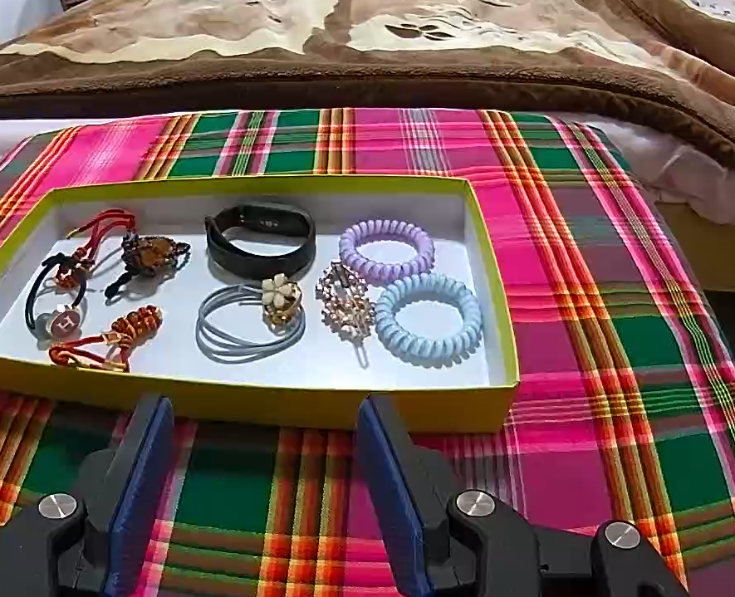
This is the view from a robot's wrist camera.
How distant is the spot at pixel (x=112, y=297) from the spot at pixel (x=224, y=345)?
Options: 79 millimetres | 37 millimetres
79 millimetres
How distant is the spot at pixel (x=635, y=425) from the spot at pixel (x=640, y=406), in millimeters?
11 millimetres.
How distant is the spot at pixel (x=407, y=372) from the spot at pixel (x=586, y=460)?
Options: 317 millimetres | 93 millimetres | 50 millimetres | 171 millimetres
93 millimetres
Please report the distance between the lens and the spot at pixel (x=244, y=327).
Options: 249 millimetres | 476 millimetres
249 millimetres
